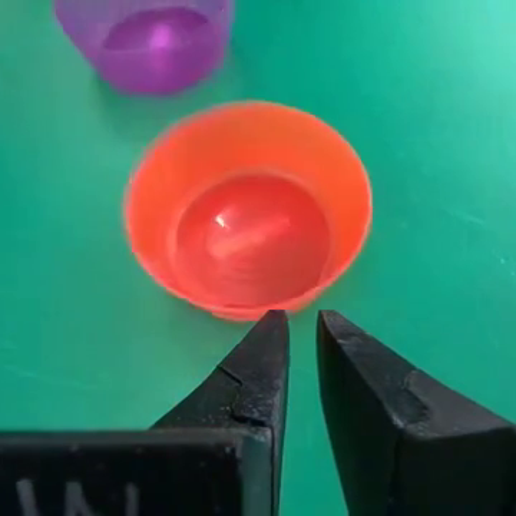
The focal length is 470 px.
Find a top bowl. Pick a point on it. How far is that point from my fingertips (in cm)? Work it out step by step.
Where the fingertips would meet: pixel (314, 343), depth ≈ 10.9 cm
Top bowl: pixel (248, 205), depth ≈ 25.2 cm
Ahead = object depth - fingertip depth = 25.2 - 10.9 = 14.3 cm
Right of the fingertips ≈ -2.1 cm
Down from the fingertips ≈ -5.0 cm
Total distance = sqrt(ahead^2 + right^2 + down^2) = sqrt(14.3^2 + (-2.1)^2 + (-5.0)^2) = 15.3 cm
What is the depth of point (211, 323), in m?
0.236
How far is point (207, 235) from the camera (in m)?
0.247
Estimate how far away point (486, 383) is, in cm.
21.5
